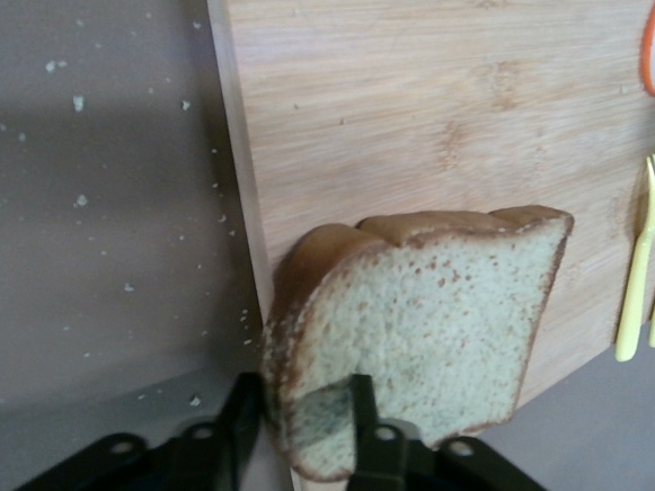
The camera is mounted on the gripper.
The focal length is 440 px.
Give me the depth of pixel (29, 142). Roughly is fine.
roughly 115 mm
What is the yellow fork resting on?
The yellow fork is resting on the wooden board.
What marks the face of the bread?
Small brown specks
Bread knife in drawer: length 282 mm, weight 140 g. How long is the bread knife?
The bread knife is 282 mm long.
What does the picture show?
A black gripper is at a piece of bread on a wooden board, with crumbs scattered on the grey surface beside it and yellow utensils at the right edge.
